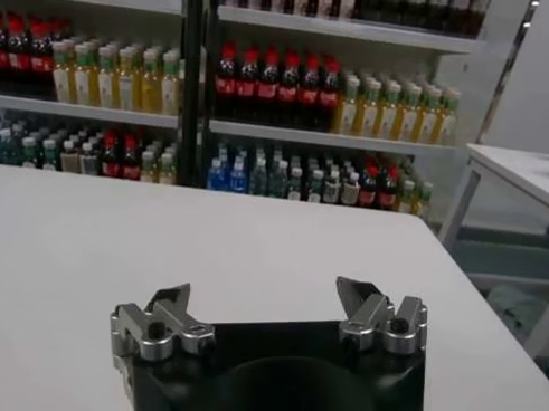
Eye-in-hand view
the point at <142, 131> depth from viewpoint: 5 ft
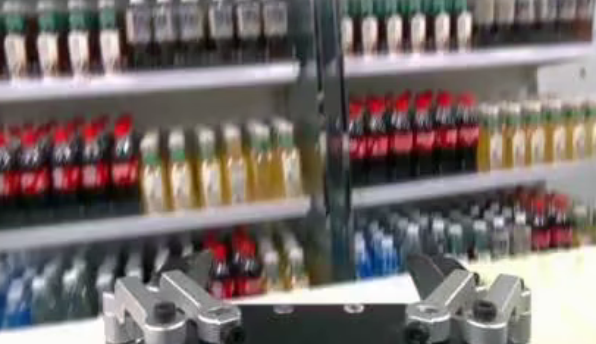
the point at <166, 59> depth from viewpoint: 4 ft
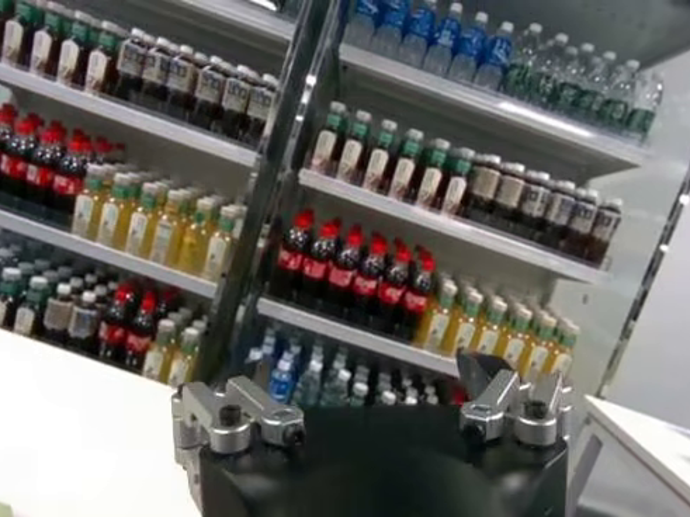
the point at <560, 48> depth from viewpoint: 4 ft
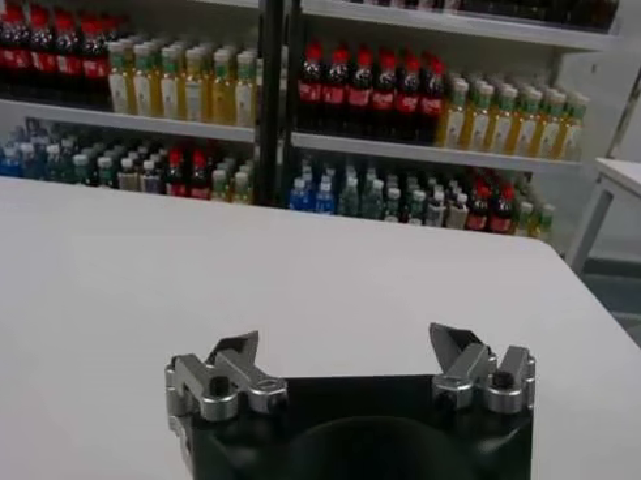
the point at <165, 47> depth from viewpoint: 4 ft
